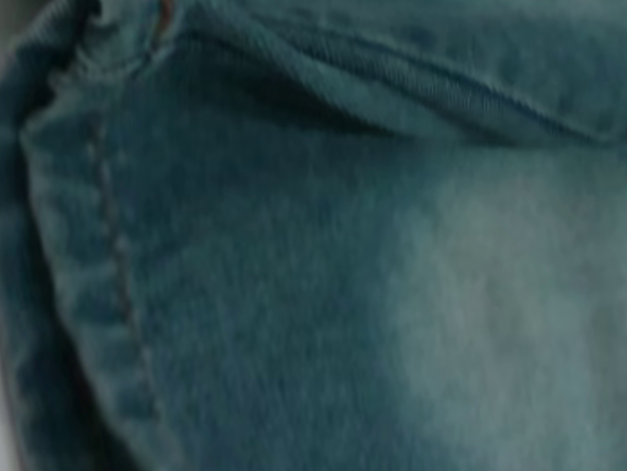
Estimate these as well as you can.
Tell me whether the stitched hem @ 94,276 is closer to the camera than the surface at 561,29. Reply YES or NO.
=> YES
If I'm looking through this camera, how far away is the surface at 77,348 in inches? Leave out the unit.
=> 7.0
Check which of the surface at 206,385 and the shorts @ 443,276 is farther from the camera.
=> shorts @ 443,276
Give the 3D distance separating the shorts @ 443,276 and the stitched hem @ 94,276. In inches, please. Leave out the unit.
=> 3.7
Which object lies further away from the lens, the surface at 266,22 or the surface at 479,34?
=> surface at 479,34
